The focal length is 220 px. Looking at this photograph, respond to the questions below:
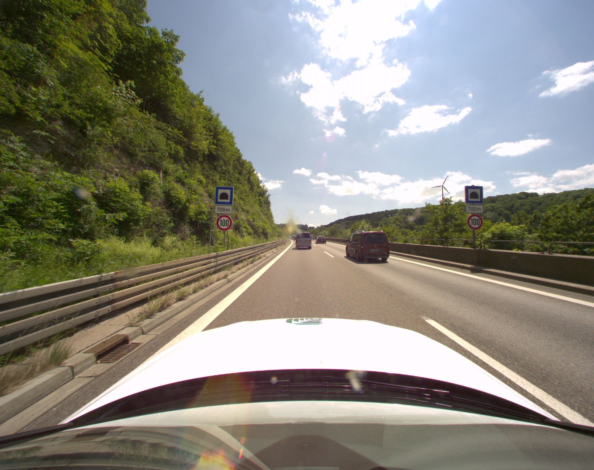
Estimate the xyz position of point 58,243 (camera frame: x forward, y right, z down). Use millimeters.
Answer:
(6037, -6589, 272)

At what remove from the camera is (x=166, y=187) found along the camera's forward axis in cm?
1275

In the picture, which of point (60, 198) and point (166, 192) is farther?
point (166, 192)

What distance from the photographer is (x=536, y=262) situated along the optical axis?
287 inches

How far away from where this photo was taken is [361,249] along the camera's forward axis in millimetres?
12338

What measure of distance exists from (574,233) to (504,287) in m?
10.4

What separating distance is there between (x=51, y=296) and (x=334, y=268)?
8.93m

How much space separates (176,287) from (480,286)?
26.4 ft

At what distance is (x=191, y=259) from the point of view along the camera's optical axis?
249 inches

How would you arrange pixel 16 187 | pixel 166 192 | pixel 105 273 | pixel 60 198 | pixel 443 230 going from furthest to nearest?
pixel 443 230 > pixel 166 192 > pixel 60 198 > pixel 16 187 > pixel 105 273

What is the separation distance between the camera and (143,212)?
8613mm

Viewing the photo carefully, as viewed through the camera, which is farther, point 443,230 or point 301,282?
point 443,230

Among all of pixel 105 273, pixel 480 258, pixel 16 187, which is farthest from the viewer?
pixel 480 258

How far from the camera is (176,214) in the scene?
41.4 ft

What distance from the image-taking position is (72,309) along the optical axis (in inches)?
118

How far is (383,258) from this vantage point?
41.1 ft

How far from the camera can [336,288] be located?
6588mm

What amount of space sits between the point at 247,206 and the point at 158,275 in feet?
90.3

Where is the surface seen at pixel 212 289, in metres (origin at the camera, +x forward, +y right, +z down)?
(6.15, -2.47, 1.51)

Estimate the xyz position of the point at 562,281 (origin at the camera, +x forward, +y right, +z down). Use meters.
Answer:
(6.23, 7.34, 1.33)

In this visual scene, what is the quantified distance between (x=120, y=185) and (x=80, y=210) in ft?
6.77

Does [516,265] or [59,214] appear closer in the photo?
[59,214]

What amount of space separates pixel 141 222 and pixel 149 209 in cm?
65
